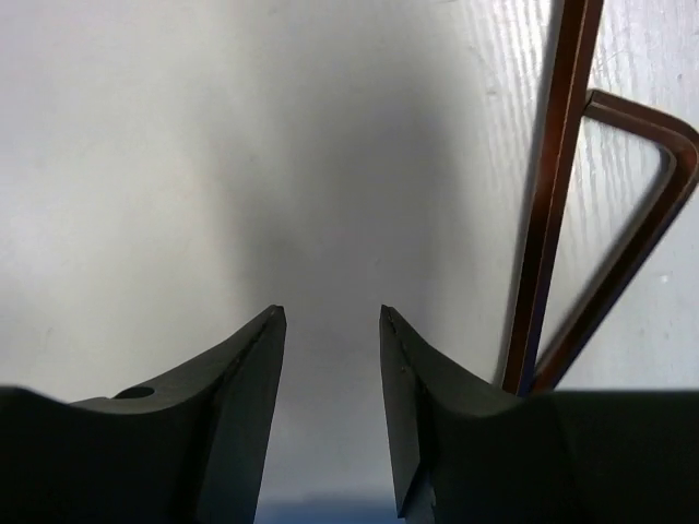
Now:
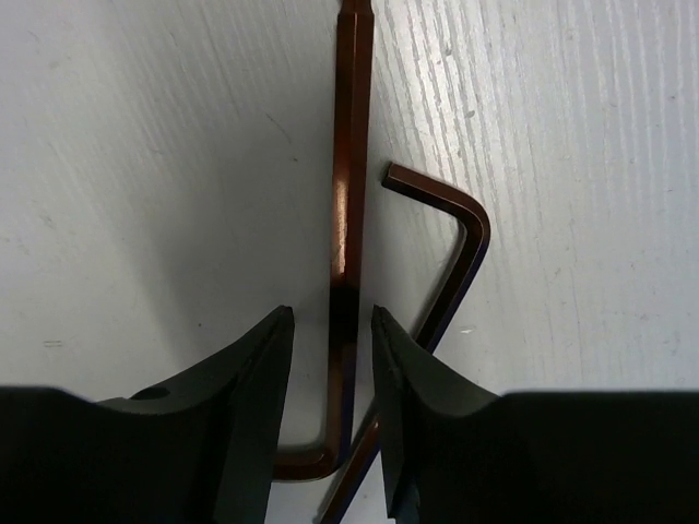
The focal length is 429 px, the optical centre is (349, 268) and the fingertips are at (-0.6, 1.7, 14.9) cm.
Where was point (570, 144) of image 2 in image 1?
out of view
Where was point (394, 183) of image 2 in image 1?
[598, 113]
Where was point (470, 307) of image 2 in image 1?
[668, 251]
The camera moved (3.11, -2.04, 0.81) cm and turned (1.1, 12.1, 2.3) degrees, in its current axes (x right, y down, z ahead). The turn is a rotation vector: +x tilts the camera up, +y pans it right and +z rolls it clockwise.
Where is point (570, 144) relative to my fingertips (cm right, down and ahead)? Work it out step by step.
Match in image 1: out of view, so can't triangulate
Estimated depth ≈ 13.1 cm
Right of the camera = (x − centre x) × depth ÷ focal length = (570 − 349) × 13.1 ÷ 429 = 6.7 cm
Down from the camera = (y − centre y) × depth ÷ focal length = (144 − 268) × 13.1 ÷ 429 = -3.8 cm
Offset = (right, down, depth) − fingertips = (6.7, -3.8, 13.1) − (-0.6, 1.7, 14.9) = (7.3, -5.5, -1.8) cm
Is that point where the fingertips would close? no
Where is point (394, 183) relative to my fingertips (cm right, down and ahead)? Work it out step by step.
Match in image 1: (598, 113)
Lens distortion: small
Without the rotation = (598, 113) rotated by (-1.1, -12.1, -2.3) degrees = (482, 128)
Disparity in x = 482 − 394 = 88 px
Pixels from centre = 482 − 349 = 133 px
Depth = (focal length × move right − pixels from centre × move ahead) ÷ disparity = (429 × 3.11 − 133 × 0.81) ÷ 88 = (1334.19 − 107.73) ÷ 88 = 1226.46 ÷ 88 = 13.9 cm
Right of the camera = (x − centre x) × depth ÷ focal length = (394 − 349) × 13.9 ÷ 429 = 1.5 cm
Down from the camera = (y − centre y) × depth ÷ focal length = (183 − 268) × 13.9 ÷ 429 = -2.8 cm
Offset = (right, down, depth) − fingertips = (1.5, -2.8, 13.9) − (-0.6, 1.7, 14.9) = (2.1, -4.5, -1.0) cm
Is that point where the fingertips would close? no
